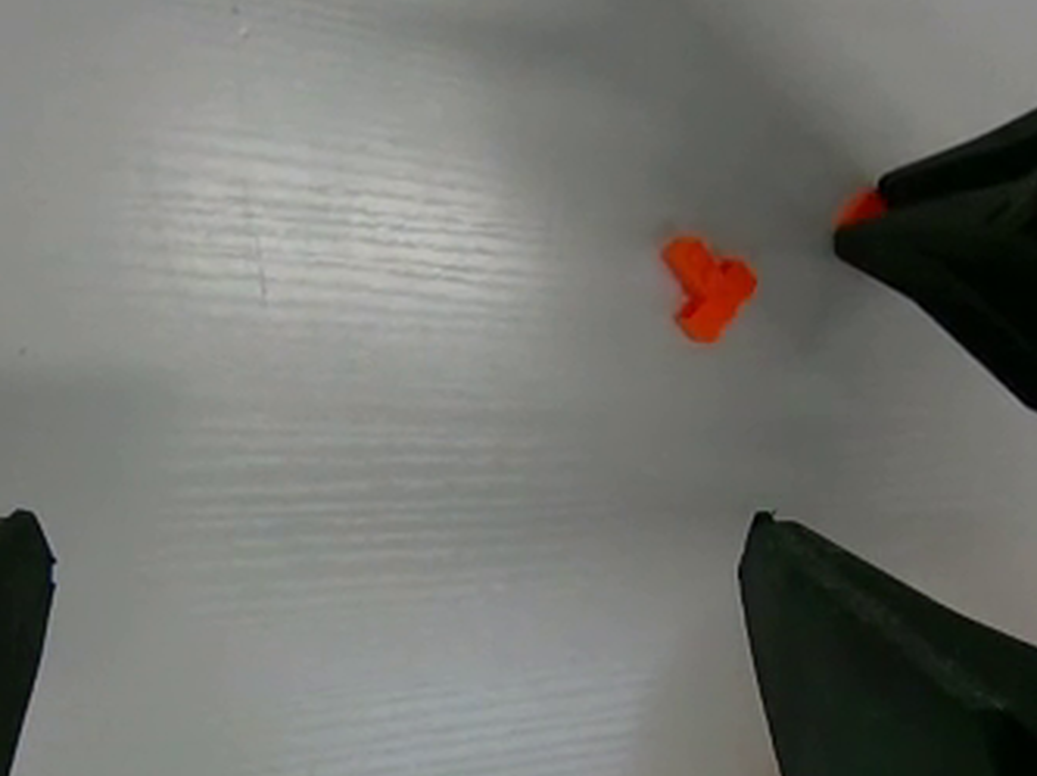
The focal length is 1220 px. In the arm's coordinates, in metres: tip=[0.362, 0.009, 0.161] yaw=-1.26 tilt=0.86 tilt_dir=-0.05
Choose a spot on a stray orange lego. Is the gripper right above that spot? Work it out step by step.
Stray orange lego: pixel (720, 285)
Going straight down, the gripper lands at: (164, 426)
Offset right in the picture ≈ 0.155 m
Offset up in the picture ≈ 0.033 m
Picture right, in the arm's axes = (cos(yaw), sin(yaw)) = (cos(-1.26), sin(-1.26)) = (0.306, -0.952)
Picture up, in the arm's axes = (-sin(yaw), cos(yaw)) = (0.952, 0.306)
Move = offset right * picture right + offset up * picture up = 0.155 * (0.306, -0.952) + 0.033 * (0.952, 0.306) = (0.079, -0.137) m
Goal = tip + move = (0.362, 0.009) + (0.079, -0.137) = (0.441, -0.128) m
Length of the move = sqrt(0.079^2 + (-0.137)^2) = 0.158 m
Lined up (within 0.02 m)? 0.158 >= 0.02, so no
